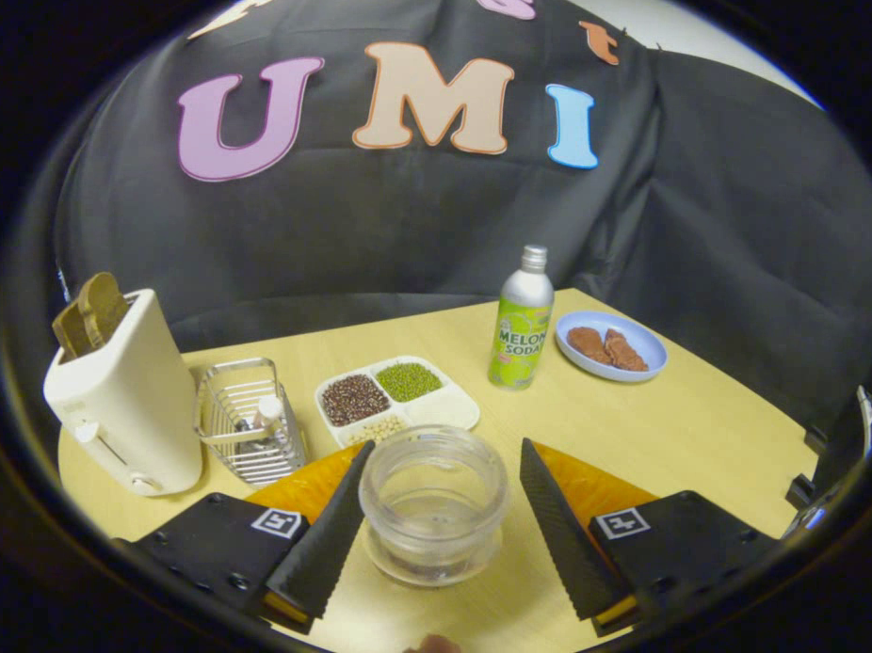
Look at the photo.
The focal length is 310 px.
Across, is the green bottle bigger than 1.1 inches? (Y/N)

Y

